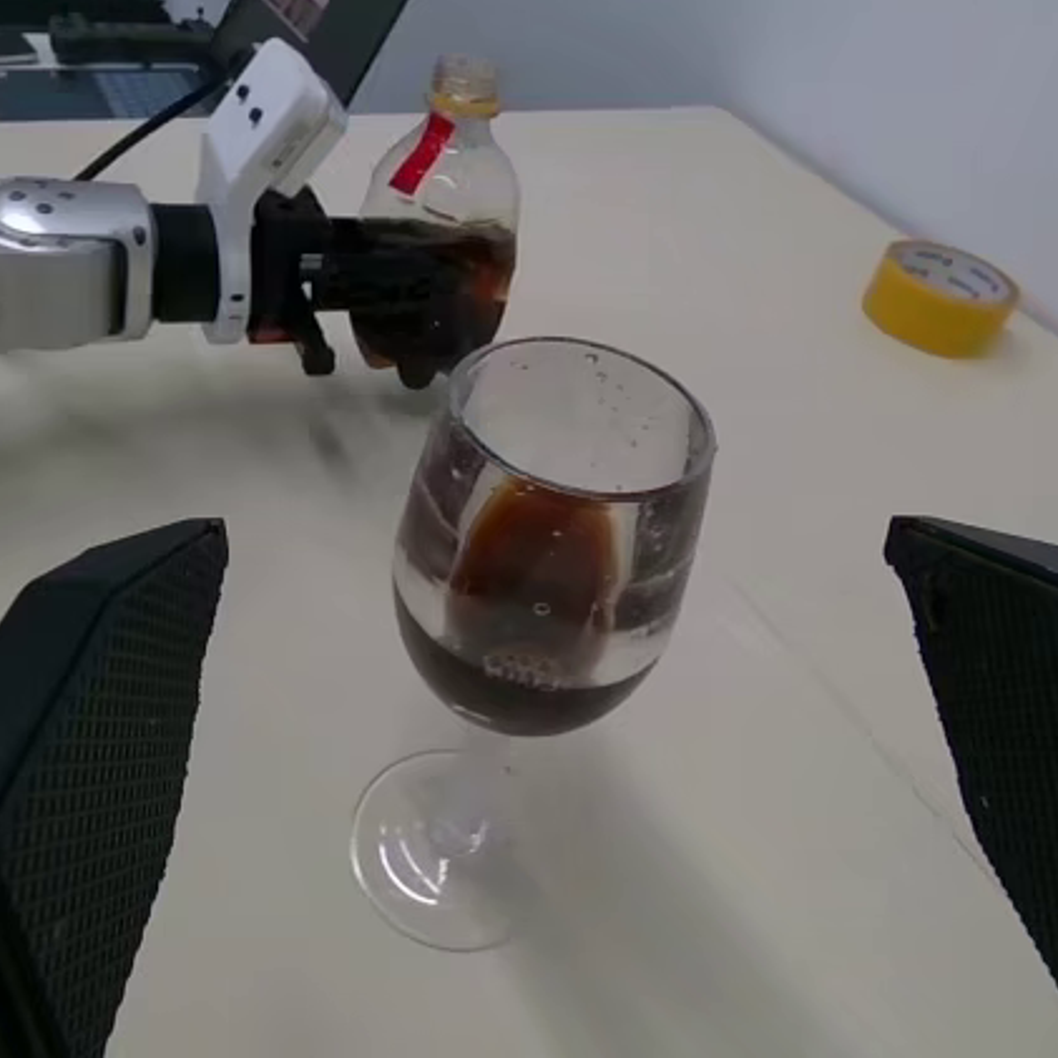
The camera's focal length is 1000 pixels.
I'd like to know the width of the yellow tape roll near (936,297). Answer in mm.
81 mm
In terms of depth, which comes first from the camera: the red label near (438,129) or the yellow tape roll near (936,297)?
the red label
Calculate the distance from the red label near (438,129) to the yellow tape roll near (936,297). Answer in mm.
361 mm
